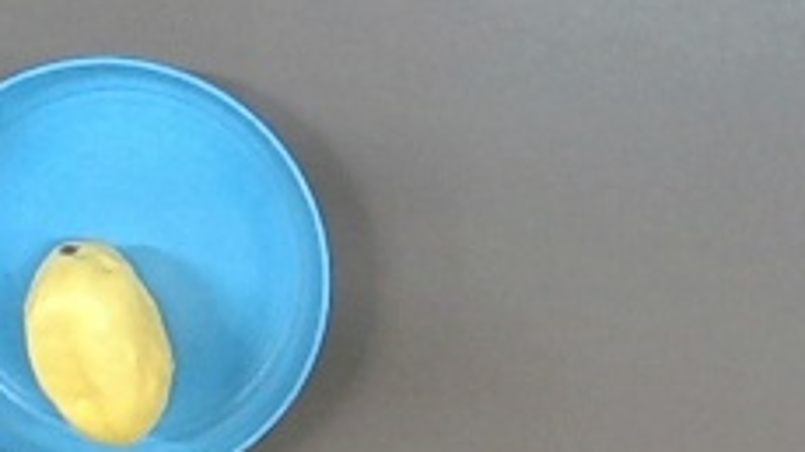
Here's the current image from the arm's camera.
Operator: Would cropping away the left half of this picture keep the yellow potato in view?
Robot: No.
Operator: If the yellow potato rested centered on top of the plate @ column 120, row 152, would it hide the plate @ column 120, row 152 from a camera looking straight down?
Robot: No.
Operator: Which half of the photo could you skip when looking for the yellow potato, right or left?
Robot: Right.
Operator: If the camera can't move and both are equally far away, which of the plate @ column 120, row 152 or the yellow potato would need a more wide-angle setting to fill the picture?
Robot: The plate.
